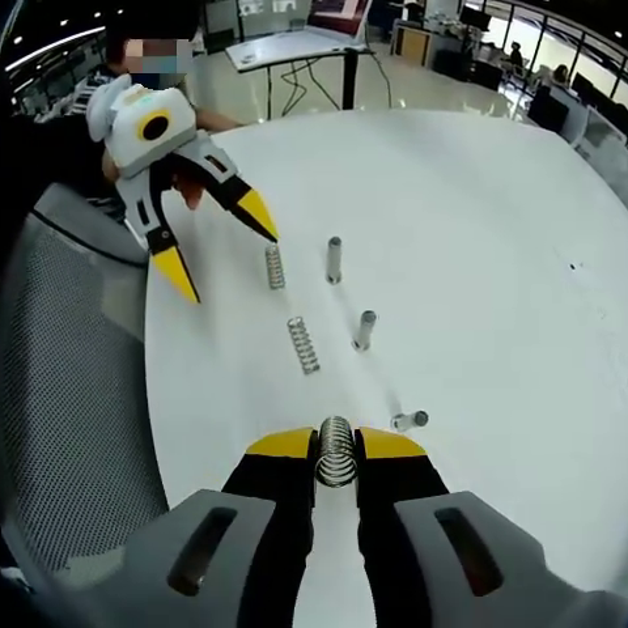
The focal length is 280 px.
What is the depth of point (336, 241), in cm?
23.5
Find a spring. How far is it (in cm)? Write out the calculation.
Position in the image: (302, 343)
Opposite edges: (293, 318), (312, 372)
Size in the image = √((312 - 293)² + (372 - 318)²) = 57 px
Physical size ≈ 5.4 cm
Depth = focal length · physical size / size in the image = 280 · 5.4 / 57 = 26.5 cm
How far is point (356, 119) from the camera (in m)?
0.462
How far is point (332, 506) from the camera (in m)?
0.186
